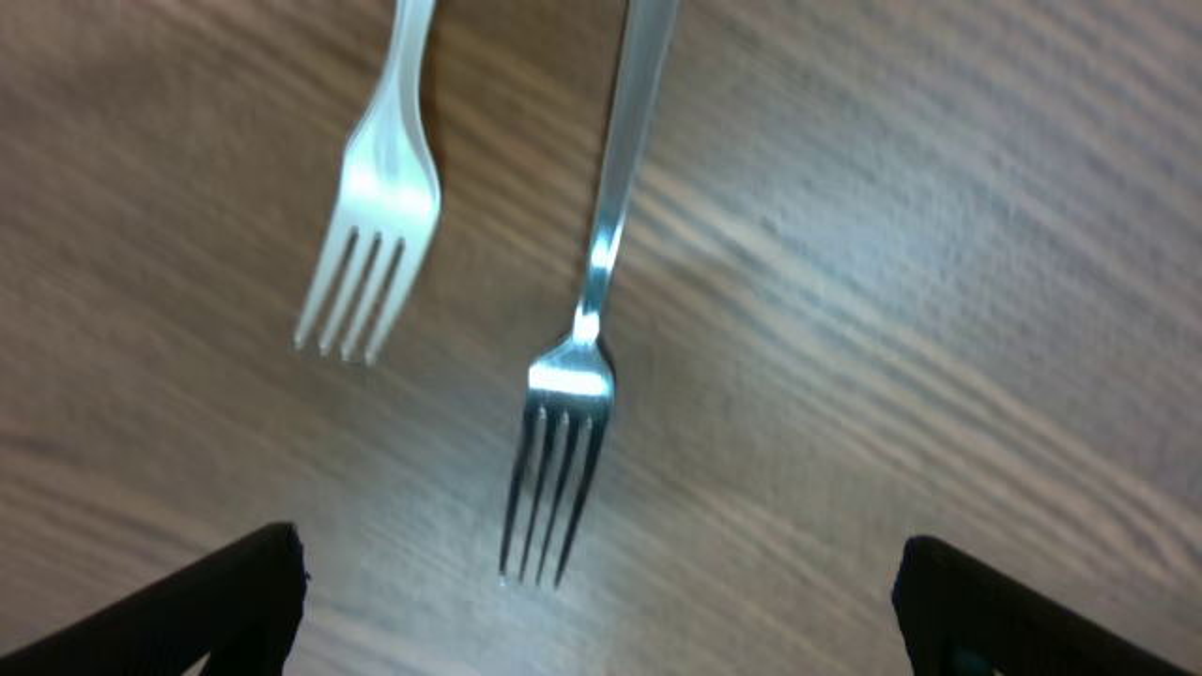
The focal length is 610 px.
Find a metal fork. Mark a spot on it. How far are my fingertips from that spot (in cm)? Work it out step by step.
Where the fingertips would meet: pixel (596, 555), depth ≈ 9.5 cm
Metal fork: pixel (389, 196), depth ≈ 15.9 cm
Forward = object depth − fingertip depth = 15.9 − 9.5 = 6.4 cm
Right of the fingertips ≈ -5.5 cm
Down from the fingertips ≈ -7.1 cm
Total distance = √(forward² + right² + down²) = √(6.4² + (-5.5)² + (-7.1)²) = 11.0 cm
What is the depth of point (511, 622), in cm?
18.9
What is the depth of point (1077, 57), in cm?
14.9
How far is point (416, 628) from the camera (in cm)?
19.0
